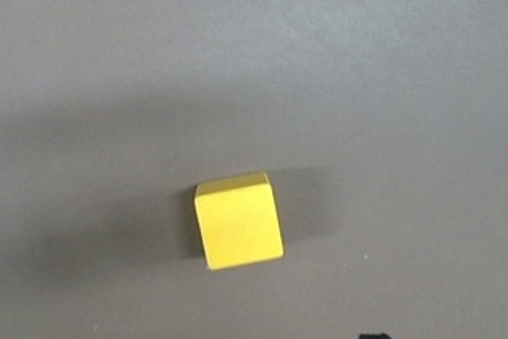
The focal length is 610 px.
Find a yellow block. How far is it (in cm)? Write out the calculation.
Position in the image: (238, 217)
Opposite edges: (199, 228), (275, 213)
Size in pixels = sqrt((275 - 199)**2 + (228 - 213)**2) = 77 px
Real size ~ 5.0 cm
Distance from the camera = focal length * real size / size in pixels = 610 * 5.0 / 77 = 39.6 cm
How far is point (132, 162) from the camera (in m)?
0.44
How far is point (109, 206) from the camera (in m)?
0.44
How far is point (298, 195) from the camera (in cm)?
44.1
